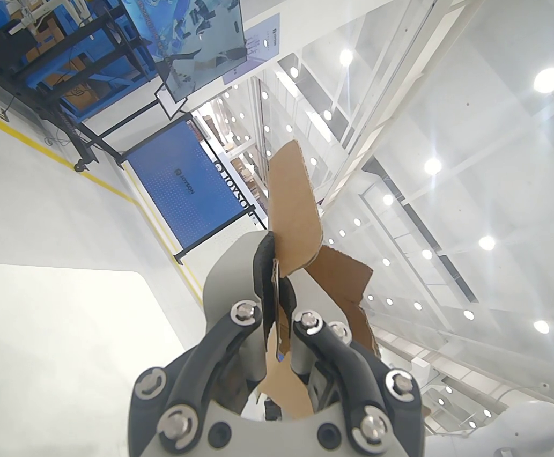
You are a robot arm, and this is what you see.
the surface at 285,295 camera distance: 0.11 meters.
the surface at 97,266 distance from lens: 1.58 meters.
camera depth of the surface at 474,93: 2.96 meters.
